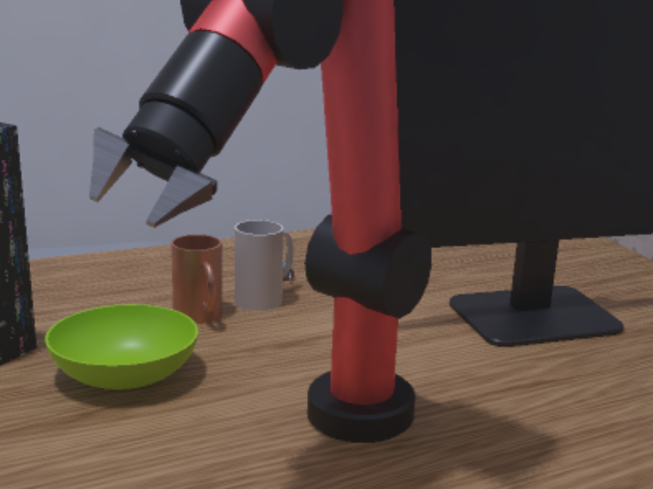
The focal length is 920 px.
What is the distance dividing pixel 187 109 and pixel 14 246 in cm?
49.4

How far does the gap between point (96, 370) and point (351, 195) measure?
1.152 ft

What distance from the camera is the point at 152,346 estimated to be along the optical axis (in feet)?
3.812

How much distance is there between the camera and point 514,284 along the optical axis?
1.309 metres

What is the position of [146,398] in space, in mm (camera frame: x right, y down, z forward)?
(-201, 175, 1061)

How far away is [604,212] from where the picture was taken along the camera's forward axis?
1.279 metres

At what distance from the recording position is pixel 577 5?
116.1 cm

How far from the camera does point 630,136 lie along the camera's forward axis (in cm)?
124.9

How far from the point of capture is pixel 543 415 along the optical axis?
1.042 meters

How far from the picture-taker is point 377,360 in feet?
3.192

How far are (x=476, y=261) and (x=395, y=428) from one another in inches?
23.45

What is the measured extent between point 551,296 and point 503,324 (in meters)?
0.105

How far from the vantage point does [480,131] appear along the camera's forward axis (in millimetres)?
1182

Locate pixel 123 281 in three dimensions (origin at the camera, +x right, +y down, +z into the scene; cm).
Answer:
(-29.4, 5.5, 138.9)

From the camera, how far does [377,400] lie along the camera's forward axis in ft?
3.250

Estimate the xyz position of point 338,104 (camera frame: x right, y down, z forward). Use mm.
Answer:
(12, -130, 863)
